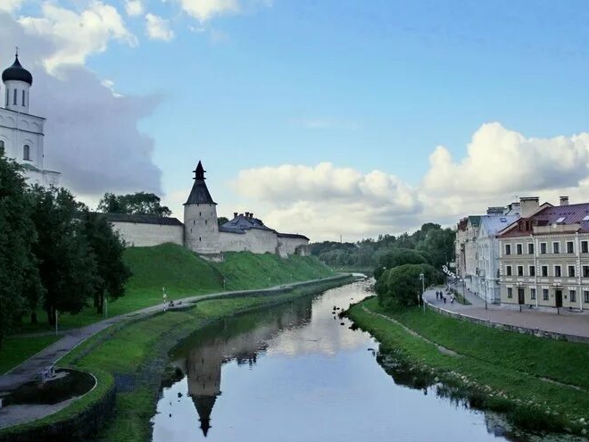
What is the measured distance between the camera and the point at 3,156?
31421mm

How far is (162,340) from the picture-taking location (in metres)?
43.4

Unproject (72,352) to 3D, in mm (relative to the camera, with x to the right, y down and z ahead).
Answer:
(-12117, 7177, 31287)

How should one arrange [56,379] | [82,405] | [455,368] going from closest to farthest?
[82,405] < [56,379] < [455,368]

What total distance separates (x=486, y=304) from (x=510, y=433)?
24.4 m

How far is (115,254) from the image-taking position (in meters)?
50.6

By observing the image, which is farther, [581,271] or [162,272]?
[162,272]

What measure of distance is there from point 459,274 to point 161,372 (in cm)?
5432

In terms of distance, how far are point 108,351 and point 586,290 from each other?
32.2 meters

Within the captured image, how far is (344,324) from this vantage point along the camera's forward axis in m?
55.6

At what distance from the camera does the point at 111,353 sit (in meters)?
34.0

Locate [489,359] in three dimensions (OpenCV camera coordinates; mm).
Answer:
(10620, 7533, 30296)

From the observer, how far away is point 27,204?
1234 inches

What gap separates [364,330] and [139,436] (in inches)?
1243

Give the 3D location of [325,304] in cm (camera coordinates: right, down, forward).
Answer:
(422, 1133, 7670)

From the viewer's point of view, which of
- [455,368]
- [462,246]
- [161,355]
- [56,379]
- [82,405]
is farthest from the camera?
[462,246]

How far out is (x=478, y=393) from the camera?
88.2 feet

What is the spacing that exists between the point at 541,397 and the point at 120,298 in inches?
1917

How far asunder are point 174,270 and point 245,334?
32.4 metres

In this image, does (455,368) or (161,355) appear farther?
(161,355)

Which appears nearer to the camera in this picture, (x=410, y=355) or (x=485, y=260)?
(x=410, y=355)

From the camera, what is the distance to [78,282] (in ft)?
125

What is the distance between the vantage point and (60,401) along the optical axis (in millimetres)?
21831
